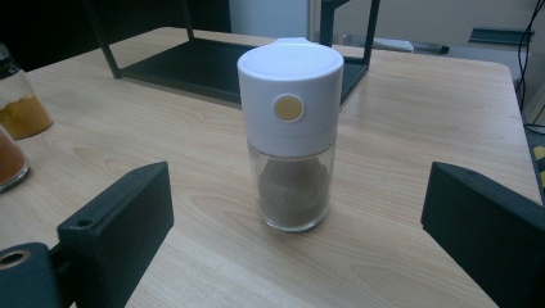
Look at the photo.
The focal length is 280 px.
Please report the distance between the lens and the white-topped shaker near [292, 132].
Around 16.6 centimetres
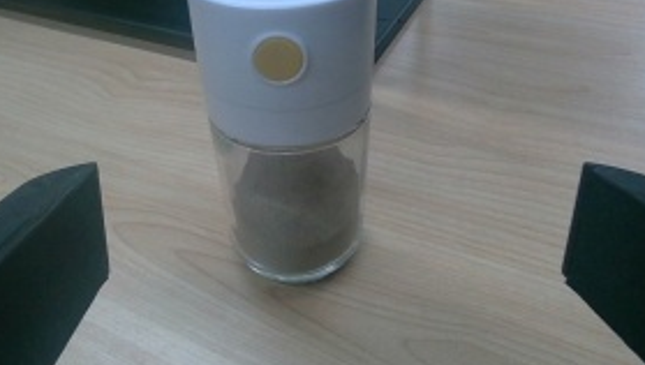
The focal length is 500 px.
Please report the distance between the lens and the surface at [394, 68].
Around 38.9 centimetres
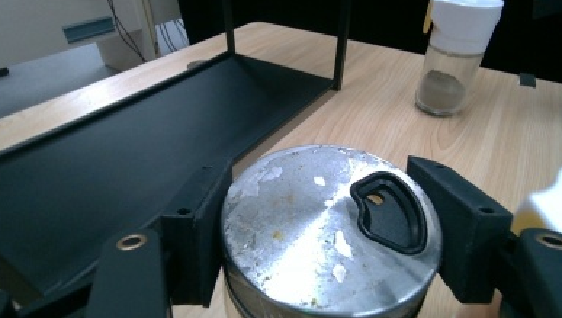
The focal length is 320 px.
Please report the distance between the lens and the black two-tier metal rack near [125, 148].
Around 35.6 centimetres
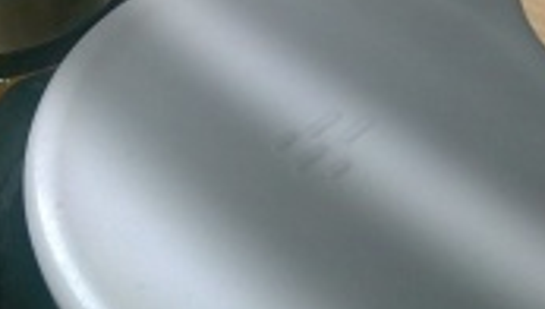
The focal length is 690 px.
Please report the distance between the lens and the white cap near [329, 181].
Around 7.5 centimetres
